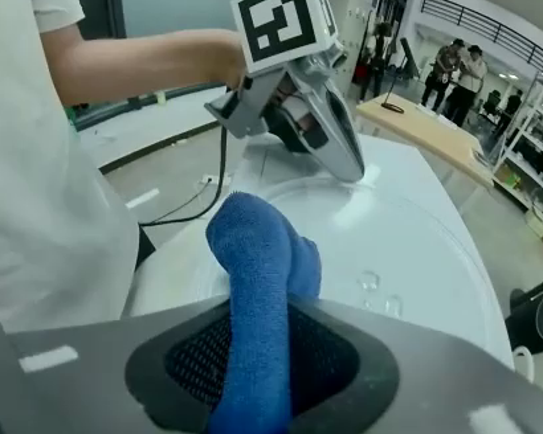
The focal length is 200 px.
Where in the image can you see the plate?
[417,262]

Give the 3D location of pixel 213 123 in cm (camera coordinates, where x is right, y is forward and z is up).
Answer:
(-65.3, 204.0, 104.6)

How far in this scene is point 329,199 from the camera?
206 millimetres

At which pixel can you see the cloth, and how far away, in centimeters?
[257, 262], 9.1 centimeters

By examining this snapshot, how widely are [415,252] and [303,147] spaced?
6.56 inches

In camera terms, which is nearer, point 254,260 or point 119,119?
point 254,260

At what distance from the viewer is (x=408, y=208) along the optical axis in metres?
0.206

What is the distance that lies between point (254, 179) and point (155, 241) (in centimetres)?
132.6

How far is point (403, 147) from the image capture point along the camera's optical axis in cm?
30.0

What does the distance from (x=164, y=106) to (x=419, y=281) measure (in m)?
2.363

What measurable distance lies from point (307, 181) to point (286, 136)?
6.1 cm

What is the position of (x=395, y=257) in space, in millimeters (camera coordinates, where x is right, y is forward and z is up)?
(115, 169, -39)

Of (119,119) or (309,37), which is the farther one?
(119,119)

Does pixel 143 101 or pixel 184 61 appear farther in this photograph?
pixel 143 101

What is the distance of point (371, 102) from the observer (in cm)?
125.5

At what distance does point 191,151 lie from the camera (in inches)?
70.69

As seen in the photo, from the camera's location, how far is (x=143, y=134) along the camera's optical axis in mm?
1611

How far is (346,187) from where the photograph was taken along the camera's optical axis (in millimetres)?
217

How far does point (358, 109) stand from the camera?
1144mm
